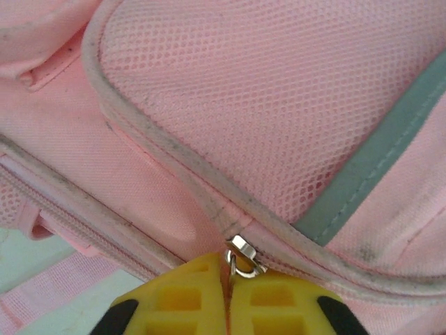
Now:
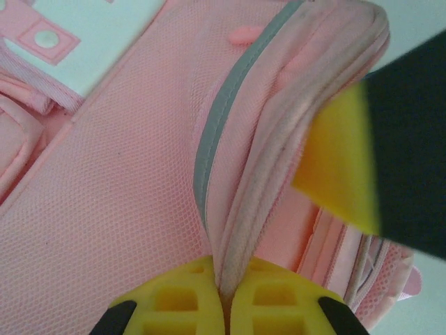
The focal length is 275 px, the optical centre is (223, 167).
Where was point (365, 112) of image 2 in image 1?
moved
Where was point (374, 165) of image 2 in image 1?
moved
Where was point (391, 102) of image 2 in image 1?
moved
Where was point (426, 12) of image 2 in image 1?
out of view
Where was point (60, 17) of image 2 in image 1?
out of view
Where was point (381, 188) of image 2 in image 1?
moved
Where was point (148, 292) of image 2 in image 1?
on the gripper
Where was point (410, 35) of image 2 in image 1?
out of view
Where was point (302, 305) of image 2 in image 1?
on the gripper
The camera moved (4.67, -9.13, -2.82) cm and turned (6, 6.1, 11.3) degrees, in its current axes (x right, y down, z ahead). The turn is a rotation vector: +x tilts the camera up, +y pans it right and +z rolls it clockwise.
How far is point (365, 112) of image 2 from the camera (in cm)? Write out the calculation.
Same point in image 1: it moved, so can't triangulate
Depth ≈ 6.6 cm
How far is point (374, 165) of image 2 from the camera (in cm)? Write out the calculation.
Same point in image 1: it moved, so can't triangulate
Depth ≈ 6.5 cm
